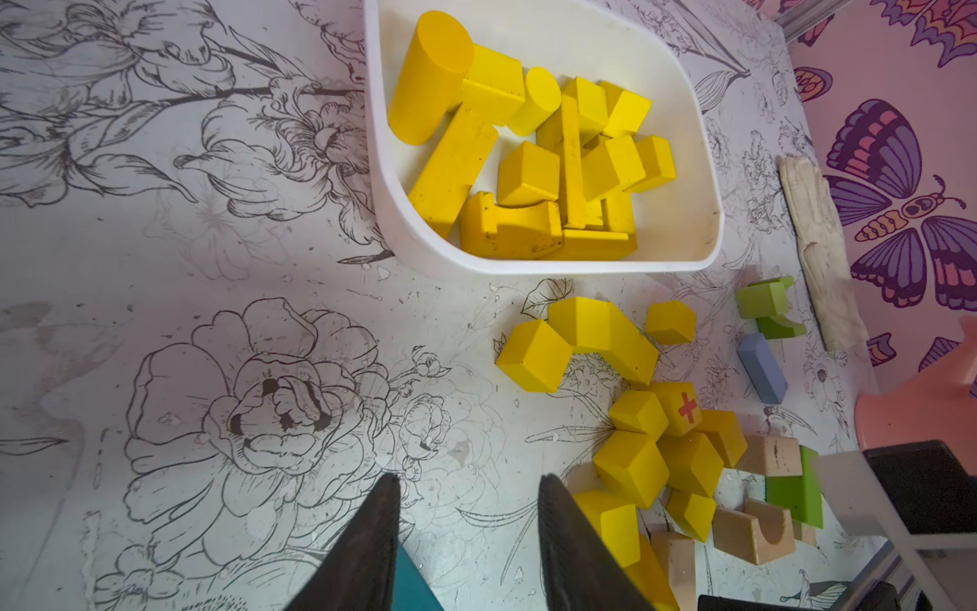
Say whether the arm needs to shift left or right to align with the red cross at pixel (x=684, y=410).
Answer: Should be right.
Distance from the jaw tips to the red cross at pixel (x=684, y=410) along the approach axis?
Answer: Roughly 0.122 m ahead of the tips.
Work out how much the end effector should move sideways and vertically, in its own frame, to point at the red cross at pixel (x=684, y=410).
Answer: Shift 0.152 m to the right and 0.088 m down.
